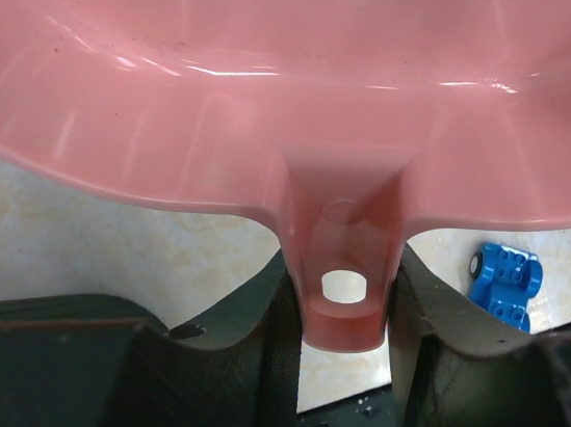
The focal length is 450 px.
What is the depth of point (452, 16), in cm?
9.2
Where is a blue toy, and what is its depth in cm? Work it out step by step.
Location: (503, 268)
Opposite edges: (471, 277), (535, 294)
Span in the image = √((535 − 471)² + (294 − 277)²) = 66 px
Physical span ≈ 5.8 cm
Depth = focal length × physical span ÷ span in the image = 450 × 5.8 ÷ 66 = 39.5 cm
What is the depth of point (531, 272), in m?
0.399
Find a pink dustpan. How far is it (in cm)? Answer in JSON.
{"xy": [360, 91], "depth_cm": 10.1}
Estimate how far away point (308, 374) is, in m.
0.419
